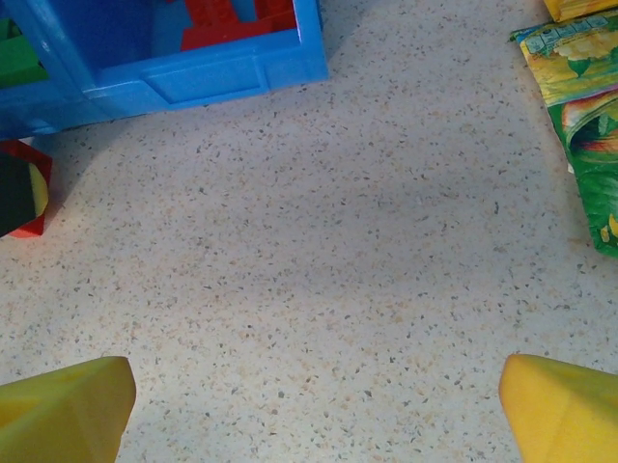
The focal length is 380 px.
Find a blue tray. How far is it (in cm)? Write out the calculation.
Position in the image: (112, 58)
Endpoints: (46, 69), (326, 69)
Span in pixels = 326 − 46 = 280 px
Actual span ≈ 16.7 cm
Depth = focal length × actual span ÷ span in pixels = 380 × 16.7 ÷ 280 = 22.7 cm
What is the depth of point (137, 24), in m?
0.282
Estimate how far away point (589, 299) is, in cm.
20.5
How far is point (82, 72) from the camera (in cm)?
22.4
